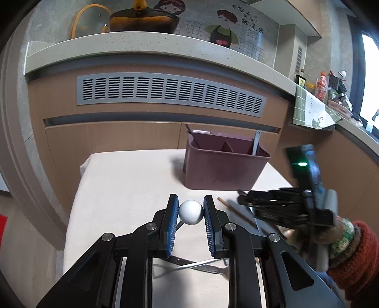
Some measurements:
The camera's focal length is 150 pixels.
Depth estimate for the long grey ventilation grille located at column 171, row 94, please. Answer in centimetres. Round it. 35 cm.
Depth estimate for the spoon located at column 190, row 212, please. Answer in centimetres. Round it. 10 cm.
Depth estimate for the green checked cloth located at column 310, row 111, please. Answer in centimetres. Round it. 48 cm.
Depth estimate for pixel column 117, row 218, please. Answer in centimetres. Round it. 22 cm.
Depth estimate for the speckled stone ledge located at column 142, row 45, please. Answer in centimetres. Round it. 24 cm.
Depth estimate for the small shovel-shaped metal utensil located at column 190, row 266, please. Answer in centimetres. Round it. 17 cm.
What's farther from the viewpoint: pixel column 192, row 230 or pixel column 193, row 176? Pixel column 193, row 176 is farther.
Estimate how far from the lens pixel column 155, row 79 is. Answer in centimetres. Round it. Roughly 31 cm from the viewpoint.
